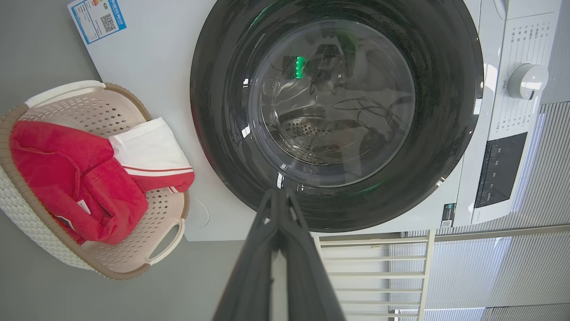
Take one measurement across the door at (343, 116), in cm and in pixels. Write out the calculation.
Physical size: about 44.0 cm
Opposite edges: (193, 116), (478, 116)
Size in the image = 478 - 193 = 285 px
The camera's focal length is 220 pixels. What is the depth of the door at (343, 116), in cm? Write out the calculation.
Depth = focal length * physical size / size in the image = 220 * 44.0 / 285 = 34.0 cm
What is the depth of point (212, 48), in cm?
33.2
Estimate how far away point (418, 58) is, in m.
0.308
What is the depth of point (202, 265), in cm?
67.8
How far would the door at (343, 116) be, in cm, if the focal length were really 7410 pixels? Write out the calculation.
Depth = focal length * physical size / size in the image = 7410 * 44.0 / 285 = 1144.0 cm
